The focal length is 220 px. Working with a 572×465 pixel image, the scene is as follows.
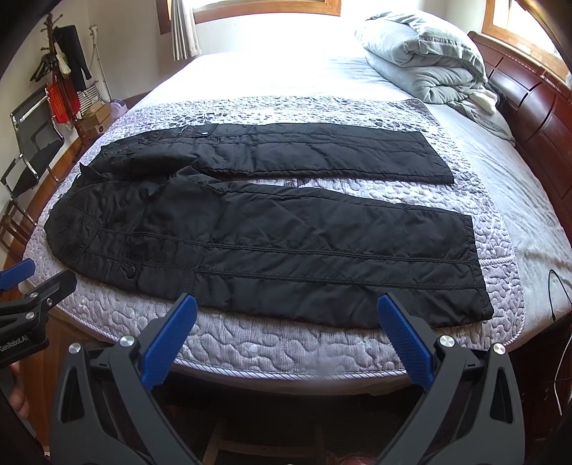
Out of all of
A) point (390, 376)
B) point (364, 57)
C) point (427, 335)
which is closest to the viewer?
point (427, 335)

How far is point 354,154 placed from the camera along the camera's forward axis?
1.355ft

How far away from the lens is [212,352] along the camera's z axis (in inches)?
9.23

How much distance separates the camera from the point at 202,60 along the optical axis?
1077 millimetres

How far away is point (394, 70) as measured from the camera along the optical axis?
76.8 centimetres

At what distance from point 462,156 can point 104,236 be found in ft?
2.982

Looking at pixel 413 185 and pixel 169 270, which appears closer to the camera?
pixel 169 270

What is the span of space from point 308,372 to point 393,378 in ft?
0.383

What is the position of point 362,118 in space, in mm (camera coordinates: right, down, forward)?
(228, -353, 571)

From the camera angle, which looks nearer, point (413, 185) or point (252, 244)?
point (252, 244)

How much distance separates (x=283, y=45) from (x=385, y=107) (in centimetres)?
152.3

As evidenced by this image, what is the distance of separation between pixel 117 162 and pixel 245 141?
12.64 inches

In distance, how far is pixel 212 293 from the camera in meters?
0.268

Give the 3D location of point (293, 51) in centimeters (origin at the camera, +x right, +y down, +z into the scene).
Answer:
(4.1, -129.7, 115.6)

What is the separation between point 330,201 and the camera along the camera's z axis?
1.136 feet

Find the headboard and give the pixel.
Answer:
[537, 107]

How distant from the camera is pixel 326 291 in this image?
27.1cm

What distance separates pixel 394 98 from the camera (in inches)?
27.49
